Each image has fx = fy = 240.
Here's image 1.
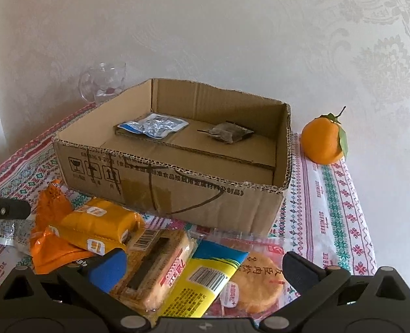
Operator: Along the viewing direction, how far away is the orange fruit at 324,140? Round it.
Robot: About 36 centimetres
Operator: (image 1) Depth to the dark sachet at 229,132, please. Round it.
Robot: About 36 centimetres
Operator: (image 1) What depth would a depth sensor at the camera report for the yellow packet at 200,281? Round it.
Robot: About 16 centimetres
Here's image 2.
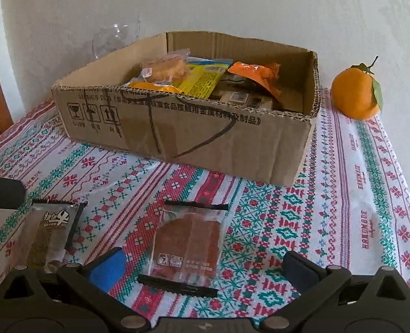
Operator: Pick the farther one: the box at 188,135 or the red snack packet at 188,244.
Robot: The box
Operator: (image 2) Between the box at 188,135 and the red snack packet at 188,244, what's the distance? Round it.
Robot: About 8 centimetres
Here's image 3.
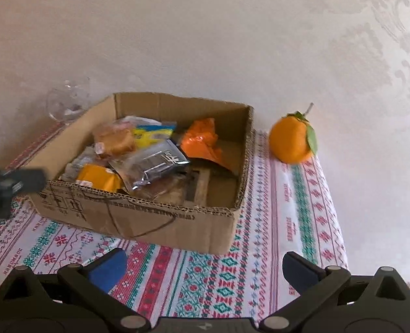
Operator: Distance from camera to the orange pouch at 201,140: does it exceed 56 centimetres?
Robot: No
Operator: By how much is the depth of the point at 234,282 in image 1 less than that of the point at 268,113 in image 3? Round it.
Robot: 28 centimetres
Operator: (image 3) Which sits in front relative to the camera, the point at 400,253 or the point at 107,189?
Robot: The point at 107,189
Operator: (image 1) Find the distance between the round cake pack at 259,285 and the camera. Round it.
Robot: About 17 centimetres
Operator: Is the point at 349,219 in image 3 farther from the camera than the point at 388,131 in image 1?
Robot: Yes
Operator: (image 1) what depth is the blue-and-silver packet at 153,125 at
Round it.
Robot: About 36 centimetres
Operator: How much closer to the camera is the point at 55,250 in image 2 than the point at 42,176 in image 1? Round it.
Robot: 15 centimetres
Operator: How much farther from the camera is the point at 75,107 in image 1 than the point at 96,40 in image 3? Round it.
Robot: 16 centimetres
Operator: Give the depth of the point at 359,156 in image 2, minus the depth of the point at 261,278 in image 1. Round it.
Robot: 7 centimetres
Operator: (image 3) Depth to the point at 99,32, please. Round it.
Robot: About 41 centimetres
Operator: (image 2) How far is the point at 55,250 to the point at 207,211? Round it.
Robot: About 11 centimetres
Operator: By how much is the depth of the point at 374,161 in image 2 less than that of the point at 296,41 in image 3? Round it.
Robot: 13 centimetres
